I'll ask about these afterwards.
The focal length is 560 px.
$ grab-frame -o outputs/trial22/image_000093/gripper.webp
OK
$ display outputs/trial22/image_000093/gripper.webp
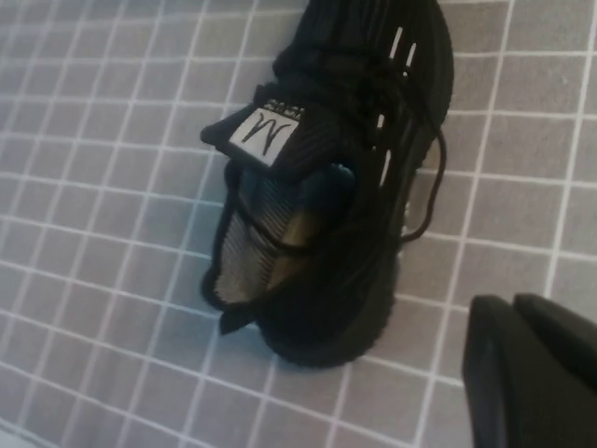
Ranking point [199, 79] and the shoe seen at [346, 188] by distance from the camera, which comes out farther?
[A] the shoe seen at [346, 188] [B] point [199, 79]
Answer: [B] point [199, 79]
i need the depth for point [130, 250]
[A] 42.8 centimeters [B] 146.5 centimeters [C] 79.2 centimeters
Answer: [A] 42.8 centimeters
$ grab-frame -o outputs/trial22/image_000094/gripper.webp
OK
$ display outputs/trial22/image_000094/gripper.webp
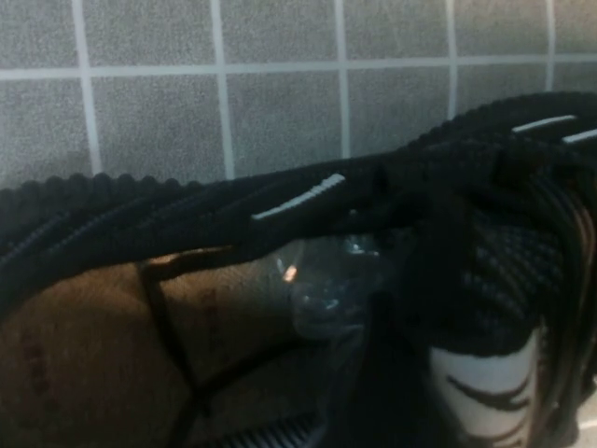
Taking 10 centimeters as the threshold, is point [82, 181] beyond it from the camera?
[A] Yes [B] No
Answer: [A] Yes
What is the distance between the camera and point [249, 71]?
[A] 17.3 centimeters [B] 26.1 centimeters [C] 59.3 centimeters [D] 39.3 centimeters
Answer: [A] 17.3 centimeters
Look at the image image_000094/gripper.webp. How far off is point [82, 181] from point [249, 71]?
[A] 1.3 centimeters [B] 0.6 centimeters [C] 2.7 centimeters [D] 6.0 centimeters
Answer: [D] 6.0 centimeters
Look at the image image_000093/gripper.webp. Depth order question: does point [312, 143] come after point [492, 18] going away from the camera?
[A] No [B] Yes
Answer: [A] No
